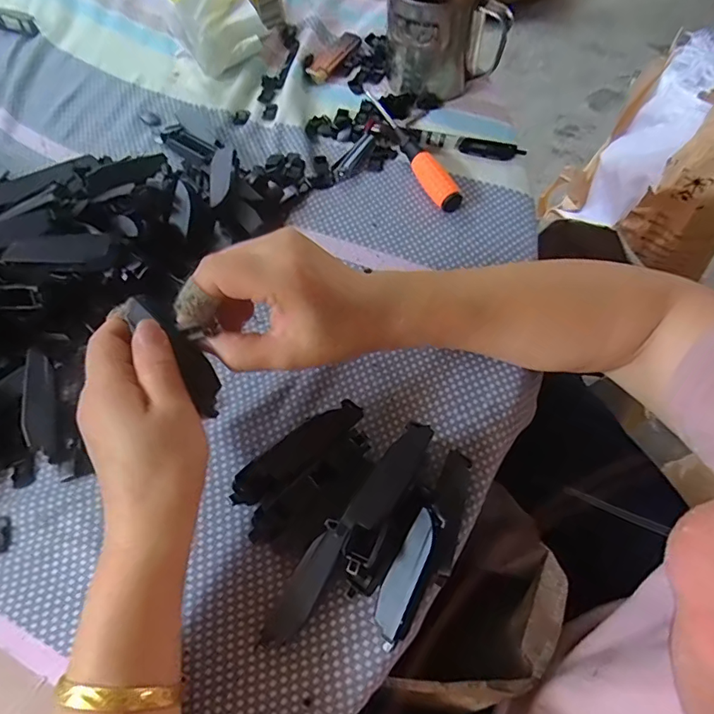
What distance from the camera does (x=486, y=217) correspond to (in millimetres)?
408

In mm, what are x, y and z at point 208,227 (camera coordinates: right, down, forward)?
(-117, -102, 393)

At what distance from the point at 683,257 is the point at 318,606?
36.07 inches

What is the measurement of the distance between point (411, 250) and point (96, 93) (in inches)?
15.29

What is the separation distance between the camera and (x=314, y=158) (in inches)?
17.47

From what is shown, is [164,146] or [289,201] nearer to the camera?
[289,201]

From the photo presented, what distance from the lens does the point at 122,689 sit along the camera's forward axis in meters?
0.207

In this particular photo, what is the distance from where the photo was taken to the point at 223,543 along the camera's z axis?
0.296 meters

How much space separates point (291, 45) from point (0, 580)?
0.553 metres

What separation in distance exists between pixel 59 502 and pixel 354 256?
26.2 centimetres

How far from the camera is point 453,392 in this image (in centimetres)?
33.5

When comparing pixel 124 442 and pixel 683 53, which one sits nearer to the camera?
pixel 124 442

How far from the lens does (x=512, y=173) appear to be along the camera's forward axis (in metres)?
0.428

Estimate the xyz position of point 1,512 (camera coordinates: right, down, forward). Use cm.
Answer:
(-21.9, 9.6, 30.6)

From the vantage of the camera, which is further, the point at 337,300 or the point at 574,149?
the point at 574,149

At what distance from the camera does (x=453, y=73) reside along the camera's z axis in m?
0.478

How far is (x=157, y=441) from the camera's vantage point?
229 millimetres

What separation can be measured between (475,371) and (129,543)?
231 millimetres

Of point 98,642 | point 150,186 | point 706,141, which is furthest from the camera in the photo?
point 706,141

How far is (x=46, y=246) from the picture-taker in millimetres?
313

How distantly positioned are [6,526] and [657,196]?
94.6cm

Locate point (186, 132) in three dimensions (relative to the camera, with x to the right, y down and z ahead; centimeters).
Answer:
(-15.9, -20.9, 46.2)

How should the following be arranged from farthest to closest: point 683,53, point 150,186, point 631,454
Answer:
point 683,53 > point 631,454 > point 150,186
